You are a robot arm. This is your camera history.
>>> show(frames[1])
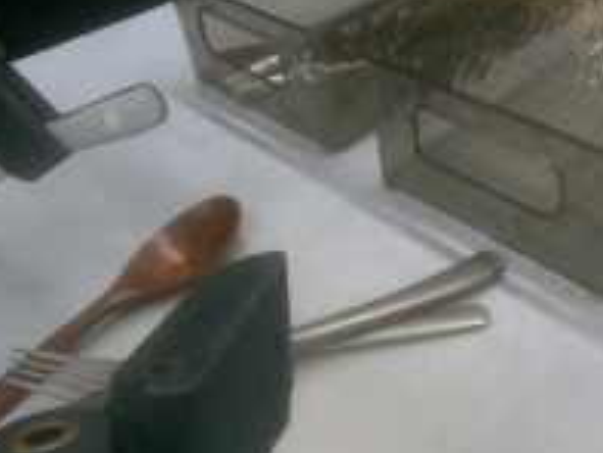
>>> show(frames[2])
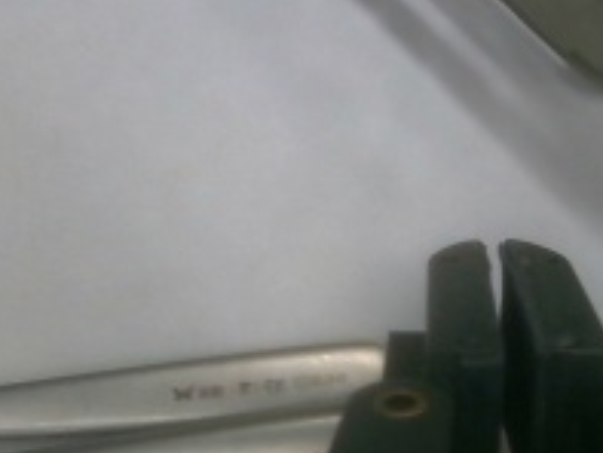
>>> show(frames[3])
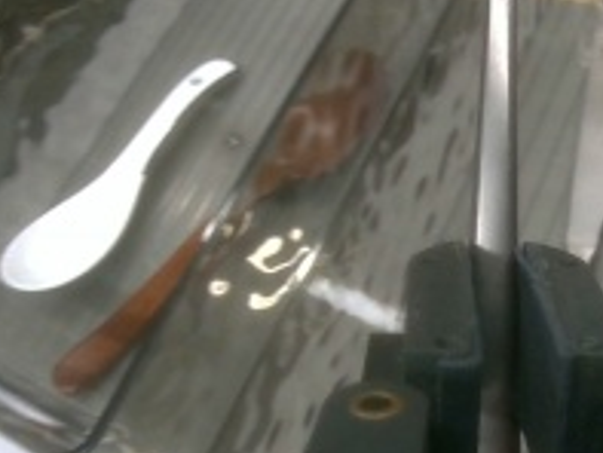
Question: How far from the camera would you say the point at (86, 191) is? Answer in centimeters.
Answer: 31.2 centimeters

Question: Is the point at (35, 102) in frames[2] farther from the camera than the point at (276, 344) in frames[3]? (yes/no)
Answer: No

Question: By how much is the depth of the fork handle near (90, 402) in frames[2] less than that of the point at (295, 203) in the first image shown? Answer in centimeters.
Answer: 24.3 centimeters

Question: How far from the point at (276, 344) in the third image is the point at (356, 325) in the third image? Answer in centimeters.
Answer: 3.0 centimeters

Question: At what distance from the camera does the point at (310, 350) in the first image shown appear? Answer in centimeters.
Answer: 27.9 centimeters

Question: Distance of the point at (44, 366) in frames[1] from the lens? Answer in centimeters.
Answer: 30.2 centimeters

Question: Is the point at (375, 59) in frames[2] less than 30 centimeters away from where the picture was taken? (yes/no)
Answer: Yes

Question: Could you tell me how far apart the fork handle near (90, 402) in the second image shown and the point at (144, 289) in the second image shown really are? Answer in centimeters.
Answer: 2.2 centimeters

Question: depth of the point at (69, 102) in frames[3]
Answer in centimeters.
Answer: 35.9 centimeters

